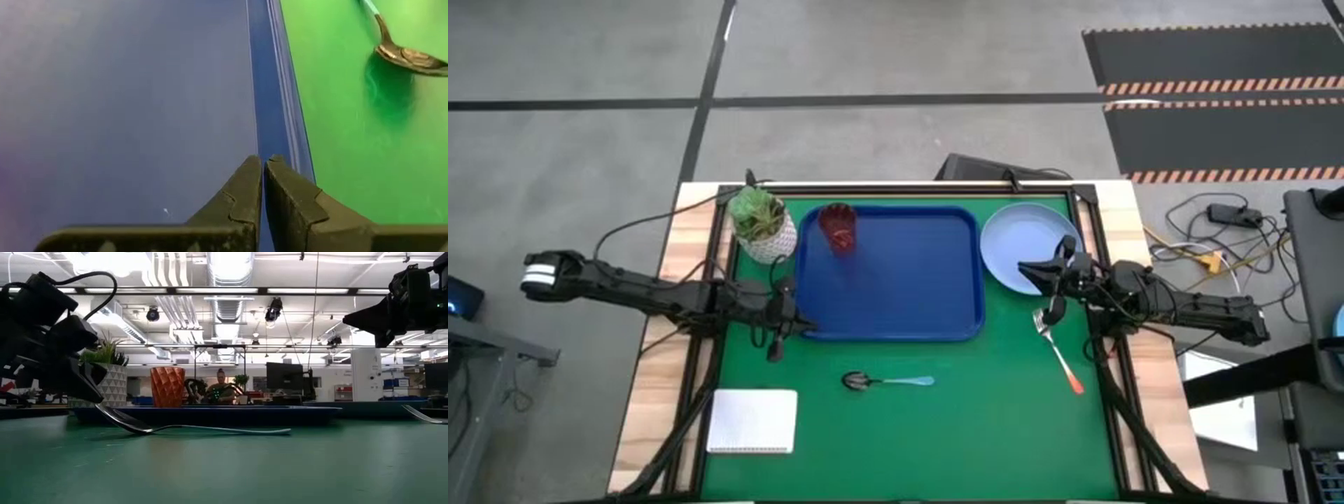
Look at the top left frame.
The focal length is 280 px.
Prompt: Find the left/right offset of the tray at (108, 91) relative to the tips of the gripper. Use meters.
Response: Approximately 0.091 meters to the left.

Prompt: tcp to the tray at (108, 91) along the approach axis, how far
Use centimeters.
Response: Still 7.1 centimeters.

